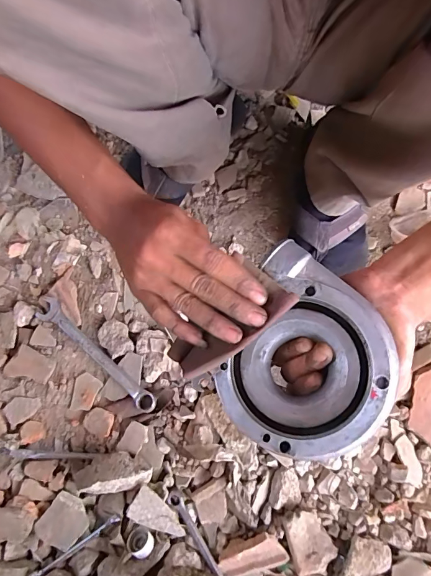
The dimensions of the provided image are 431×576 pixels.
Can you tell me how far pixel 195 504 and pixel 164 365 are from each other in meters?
0.168

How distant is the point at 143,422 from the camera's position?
1.586ft

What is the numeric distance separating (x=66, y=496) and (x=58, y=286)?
0.268 m

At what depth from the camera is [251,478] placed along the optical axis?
462 millimetres

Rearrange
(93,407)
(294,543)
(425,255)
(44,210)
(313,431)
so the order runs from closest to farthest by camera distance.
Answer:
(313,431) < (425,255) < (294,543) < (93,407) < (44,210)

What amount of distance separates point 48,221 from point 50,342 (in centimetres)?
17.4

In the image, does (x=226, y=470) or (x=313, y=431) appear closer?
(x=313, y=431)

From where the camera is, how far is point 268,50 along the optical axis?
0.382 m

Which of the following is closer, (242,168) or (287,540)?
(287,540)

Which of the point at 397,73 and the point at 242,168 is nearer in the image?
the point at 397,73

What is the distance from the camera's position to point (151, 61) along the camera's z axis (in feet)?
0.798

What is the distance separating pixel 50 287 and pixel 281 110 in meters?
0.433

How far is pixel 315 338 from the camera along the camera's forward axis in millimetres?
284

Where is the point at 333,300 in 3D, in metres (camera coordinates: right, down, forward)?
(0.085, 0.009, 0.273)

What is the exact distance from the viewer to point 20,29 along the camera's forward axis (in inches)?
6.95

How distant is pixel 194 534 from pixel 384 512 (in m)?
0.229

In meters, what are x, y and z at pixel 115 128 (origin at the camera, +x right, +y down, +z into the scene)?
(-0.073, -0.116, 0.279)

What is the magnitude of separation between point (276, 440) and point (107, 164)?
0.262 m

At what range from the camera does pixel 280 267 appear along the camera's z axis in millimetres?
282

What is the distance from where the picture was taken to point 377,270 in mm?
300

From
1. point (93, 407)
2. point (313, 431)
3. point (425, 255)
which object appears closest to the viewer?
point (313, 431)

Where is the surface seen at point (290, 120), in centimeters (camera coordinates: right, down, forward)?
(11.5, -25.5, 58.5)

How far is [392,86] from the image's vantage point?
10.89 inches
